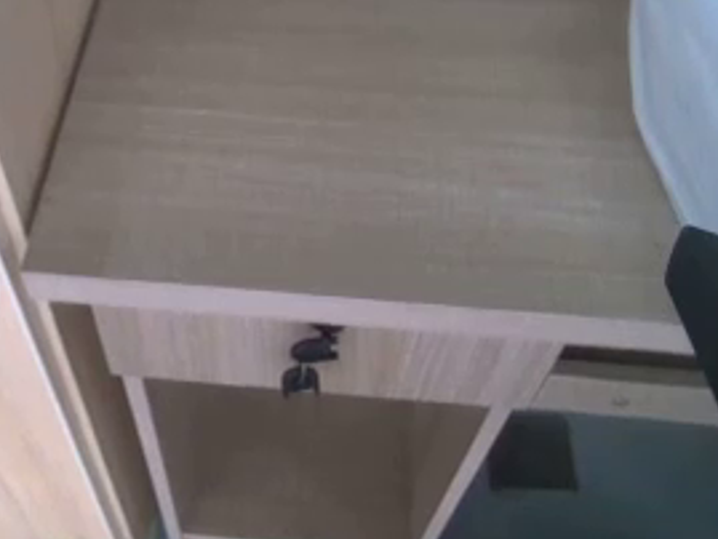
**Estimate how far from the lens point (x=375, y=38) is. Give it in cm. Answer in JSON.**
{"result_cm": 60.4}

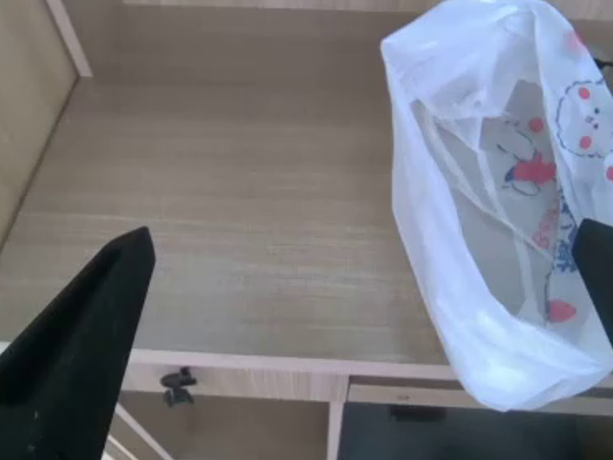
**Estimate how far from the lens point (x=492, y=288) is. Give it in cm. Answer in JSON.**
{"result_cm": 46.3}

